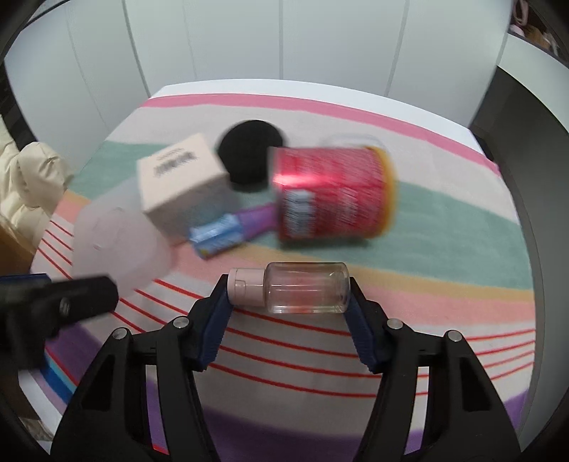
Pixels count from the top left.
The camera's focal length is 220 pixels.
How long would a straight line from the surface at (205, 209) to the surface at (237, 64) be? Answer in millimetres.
1022
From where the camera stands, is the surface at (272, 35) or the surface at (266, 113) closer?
surface at (266, 113)
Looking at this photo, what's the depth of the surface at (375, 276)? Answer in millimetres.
129
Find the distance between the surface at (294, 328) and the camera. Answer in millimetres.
113
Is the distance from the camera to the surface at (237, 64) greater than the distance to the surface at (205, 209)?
yes
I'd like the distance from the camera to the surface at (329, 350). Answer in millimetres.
106
